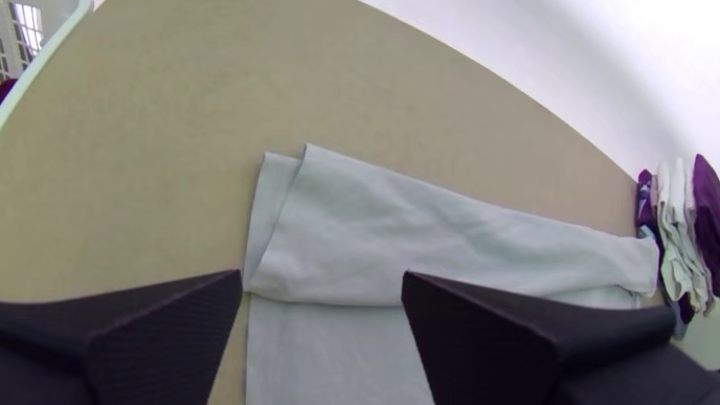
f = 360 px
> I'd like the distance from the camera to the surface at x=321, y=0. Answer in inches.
15.3 inches
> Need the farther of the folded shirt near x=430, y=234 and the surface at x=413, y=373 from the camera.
The folded shirt near x=430, y=234
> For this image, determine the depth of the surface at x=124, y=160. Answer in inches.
9.0 inches
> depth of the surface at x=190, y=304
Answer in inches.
2.8 inches
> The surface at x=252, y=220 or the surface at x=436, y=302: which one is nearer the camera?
The surface at x=436, y=302
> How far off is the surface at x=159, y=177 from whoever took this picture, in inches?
9.4 inches
